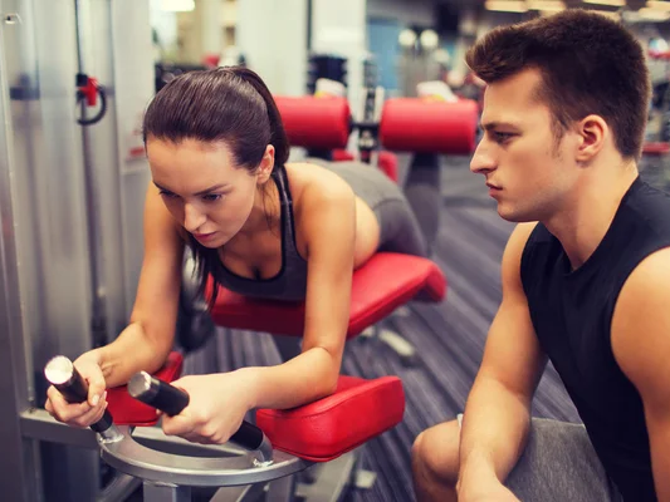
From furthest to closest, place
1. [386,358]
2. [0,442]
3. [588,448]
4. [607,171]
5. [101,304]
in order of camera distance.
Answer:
[386,358], [101,304], [0,442], [588,448], [607,171]

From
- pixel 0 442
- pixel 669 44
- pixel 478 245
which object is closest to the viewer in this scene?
pixel 0 442

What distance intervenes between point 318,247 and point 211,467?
45cm

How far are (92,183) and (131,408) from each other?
0.68 m

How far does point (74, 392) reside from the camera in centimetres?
78

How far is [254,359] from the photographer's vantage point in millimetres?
2592

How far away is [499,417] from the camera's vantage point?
3.47 feet

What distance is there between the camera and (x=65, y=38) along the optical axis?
1.41m

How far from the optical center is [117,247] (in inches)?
69.2

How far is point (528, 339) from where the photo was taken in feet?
3.66

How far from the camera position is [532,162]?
0.90 meters

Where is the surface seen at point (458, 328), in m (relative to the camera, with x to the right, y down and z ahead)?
(0.57, 0.36, 2.95)

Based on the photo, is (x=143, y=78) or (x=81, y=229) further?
(x=143, y=78)

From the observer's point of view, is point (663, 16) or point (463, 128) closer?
point (463, 128)

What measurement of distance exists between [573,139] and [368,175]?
1.12 meters

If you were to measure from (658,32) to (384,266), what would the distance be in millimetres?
9995

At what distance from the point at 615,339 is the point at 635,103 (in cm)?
35

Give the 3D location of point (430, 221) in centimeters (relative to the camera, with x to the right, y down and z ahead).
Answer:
(36, -11, 237)

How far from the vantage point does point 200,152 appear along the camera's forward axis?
1.01 m

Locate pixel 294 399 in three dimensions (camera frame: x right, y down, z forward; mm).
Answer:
(-66, 246, 1051)

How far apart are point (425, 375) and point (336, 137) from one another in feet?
3.19

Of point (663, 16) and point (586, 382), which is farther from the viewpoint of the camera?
point (663, 16)

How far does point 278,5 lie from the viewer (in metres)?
6.16
